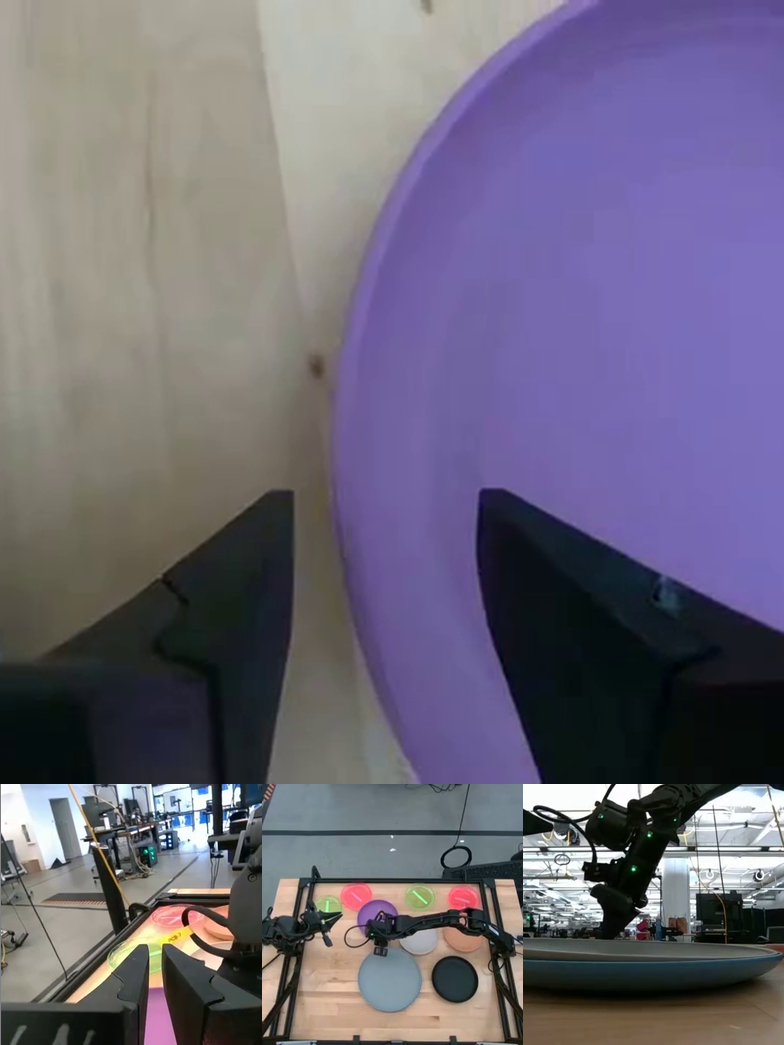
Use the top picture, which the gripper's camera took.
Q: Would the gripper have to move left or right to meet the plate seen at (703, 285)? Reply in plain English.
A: To line up with the plate seen at (703, 285), the gripper must shift right.
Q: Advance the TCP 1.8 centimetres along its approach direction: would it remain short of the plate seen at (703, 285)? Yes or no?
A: Yes
